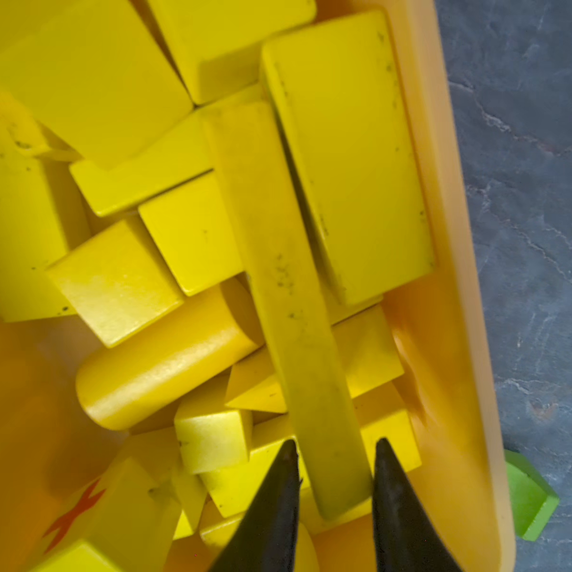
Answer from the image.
Counting pixel columns from the left edge, does the yellow painted wooden cube at (116, 280) sit in a higher-numbered column than the long yellow block at (363, 141)?
Answer:
no
A crop window starts centred on the image; to bring it closer to the yellow painted wooden cube at (116, 280), should it slide left or right?
Answer:
left
If the photo were rotated 90 degrees clockwise, which would be further right: the yellow painted wooden cube at (116, 280) or the long yellow block at (363, 141)?
Answer:
the long yellow block
